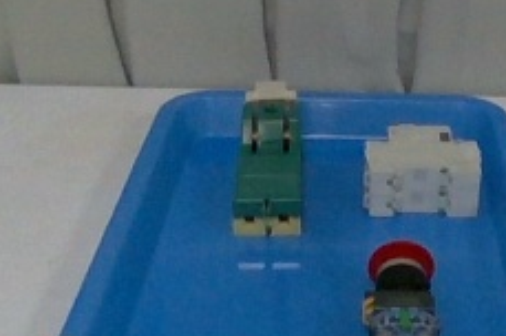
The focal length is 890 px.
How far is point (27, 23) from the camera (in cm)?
71.1
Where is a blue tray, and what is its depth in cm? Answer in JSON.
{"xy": [191, 312], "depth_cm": 50.9}
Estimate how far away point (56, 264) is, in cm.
54.8
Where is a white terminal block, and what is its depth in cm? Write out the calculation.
Pixel: (423, 169)
Endpoints: (365, 170), (480, 170)
Span in pixels = 480 − 365 = 115 px
Real span ≈ 7.6 cm
Distance = focal length × real span / span in pixels = 890 × 7.6 / 115 = 58.8 cm
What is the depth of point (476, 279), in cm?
54.1
